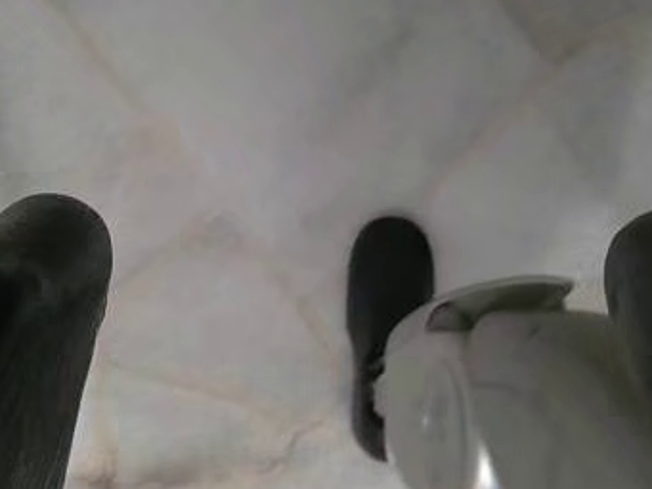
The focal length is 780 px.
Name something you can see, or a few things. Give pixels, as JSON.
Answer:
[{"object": "pale tiled floor", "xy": [266, 31]}]

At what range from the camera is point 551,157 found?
0.566m

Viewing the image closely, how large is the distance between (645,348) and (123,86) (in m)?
0.503

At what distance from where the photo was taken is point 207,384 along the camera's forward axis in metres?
0.561

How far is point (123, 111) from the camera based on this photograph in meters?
0.545

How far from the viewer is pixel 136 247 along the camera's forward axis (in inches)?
21.78

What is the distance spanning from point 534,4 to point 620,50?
0.072 meters

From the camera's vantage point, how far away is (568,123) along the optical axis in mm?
565

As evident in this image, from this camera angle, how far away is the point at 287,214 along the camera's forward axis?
0.561 m

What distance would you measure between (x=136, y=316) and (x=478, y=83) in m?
0.300

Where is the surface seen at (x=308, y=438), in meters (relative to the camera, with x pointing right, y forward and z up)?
(-0.013, 0.565, -0.140)

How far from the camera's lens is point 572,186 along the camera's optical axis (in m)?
0.568

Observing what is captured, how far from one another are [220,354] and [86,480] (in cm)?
13.0

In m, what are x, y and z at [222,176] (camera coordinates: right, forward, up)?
(-0.074, 0.555, 0.049)

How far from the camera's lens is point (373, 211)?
22.22 inches
